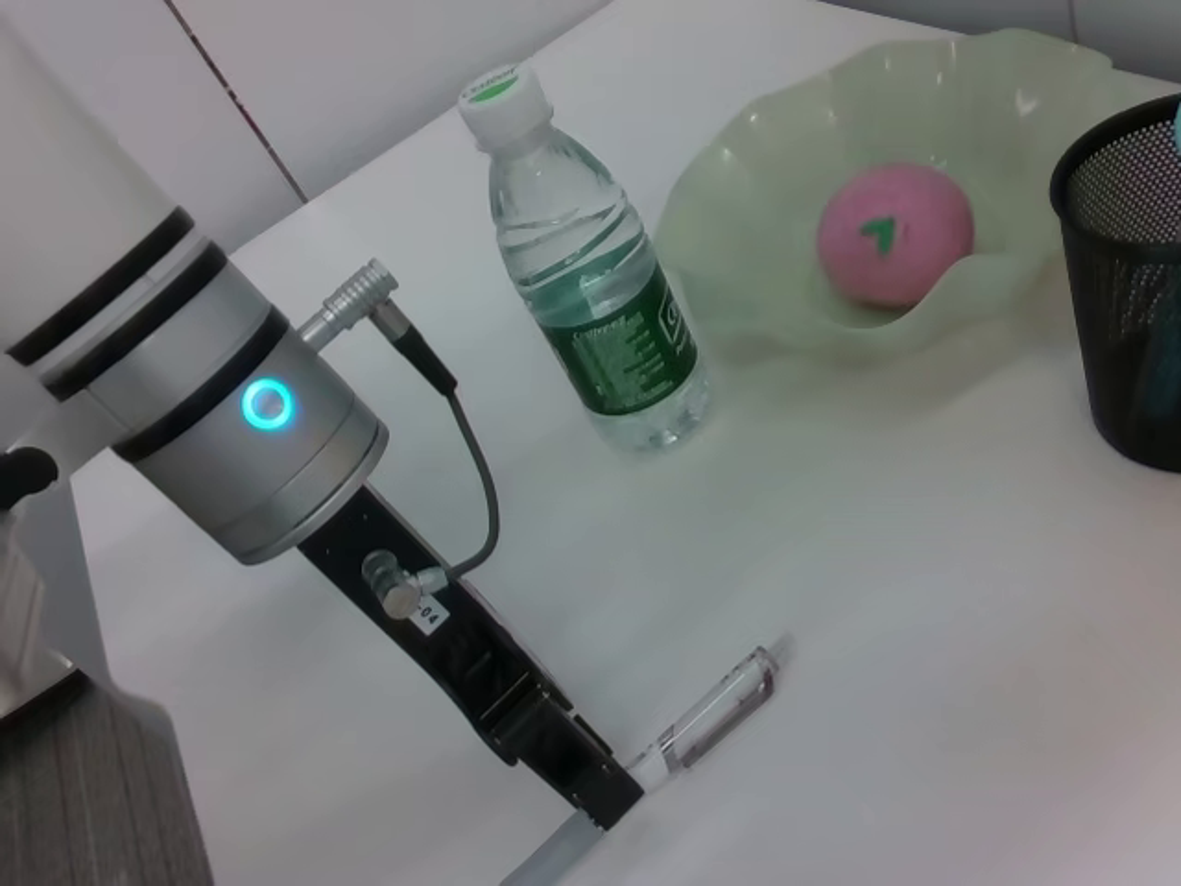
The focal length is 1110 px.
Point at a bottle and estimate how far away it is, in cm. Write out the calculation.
Location: (591, 279)
Endpoints: (487, 73), (673, 444)
Size in pixels = √((673 - 487)² + (444 - 73)²) = 415 px
True size ≈ 18.3 cm
Distance = focal length · true size / size in pixels = 1110 · 18.3 / 415 = 48.9 cm
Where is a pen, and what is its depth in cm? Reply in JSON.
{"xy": [711, 711], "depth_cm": 40.0}
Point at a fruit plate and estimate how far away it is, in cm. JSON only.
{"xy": [739, 150], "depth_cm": 57.8}
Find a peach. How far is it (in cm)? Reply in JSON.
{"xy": [894, 231], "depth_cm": 48.4}
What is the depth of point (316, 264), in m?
0.801
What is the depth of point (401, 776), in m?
0.443
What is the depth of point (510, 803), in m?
0.413
